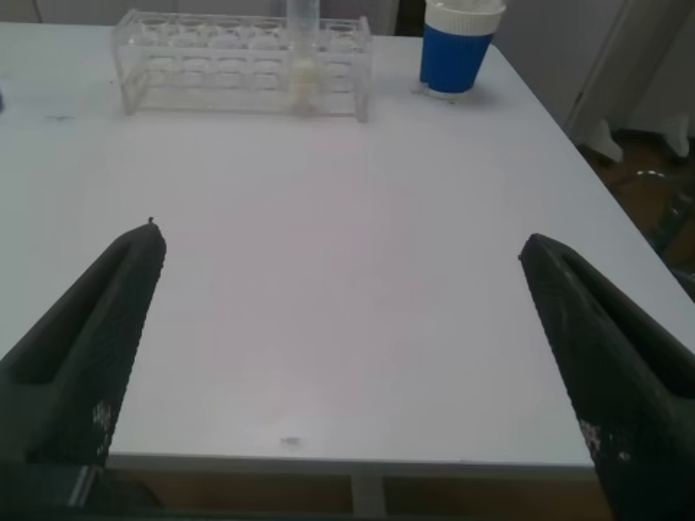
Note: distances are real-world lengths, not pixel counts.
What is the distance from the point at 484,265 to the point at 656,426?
0.865ft

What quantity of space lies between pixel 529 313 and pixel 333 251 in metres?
0.133

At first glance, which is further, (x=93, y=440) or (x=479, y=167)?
(x=479, y=167)

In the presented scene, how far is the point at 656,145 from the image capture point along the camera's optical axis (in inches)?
75.96

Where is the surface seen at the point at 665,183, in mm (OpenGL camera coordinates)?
(1101, 269, -1738)

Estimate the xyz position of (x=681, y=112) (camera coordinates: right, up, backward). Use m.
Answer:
(1.235, 0.552, -1.865)

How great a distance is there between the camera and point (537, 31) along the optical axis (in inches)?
58.59

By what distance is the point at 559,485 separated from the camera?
25.0 centimetres

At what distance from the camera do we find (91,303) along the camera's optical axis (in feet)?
0.294

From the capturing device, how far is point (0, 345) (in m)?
0.249

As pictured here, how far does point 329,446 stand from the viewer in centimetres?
22.9

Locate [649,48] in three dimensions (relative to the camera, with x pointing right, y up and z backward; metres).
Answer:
(0.994, 0.703, -1.653)

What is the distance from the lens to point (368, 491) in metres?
0.235

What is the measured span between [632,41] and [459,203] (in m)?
1.528

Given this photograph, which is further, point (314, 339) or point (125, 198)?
point (125, 198)

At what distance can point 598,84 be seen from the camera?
62.62 inches

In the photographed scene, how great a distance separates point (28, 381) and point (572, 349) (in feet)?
0.342

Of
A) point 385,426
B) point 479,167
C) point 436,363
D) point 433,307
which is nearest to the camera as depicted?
point 385,426

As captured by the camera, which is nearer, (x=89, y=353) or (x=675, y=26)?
(x=89, y=353)

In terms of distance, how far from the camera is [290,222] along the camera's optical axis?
0.350 metres

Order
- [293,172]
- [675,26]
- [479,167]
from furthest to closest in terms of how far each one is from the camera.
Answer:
1. [675,26]
2. [479,167]
3. [293,172]

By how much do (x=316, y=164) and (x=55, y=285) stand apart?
0.741ft

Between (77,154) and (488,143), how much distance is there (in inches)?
14.74
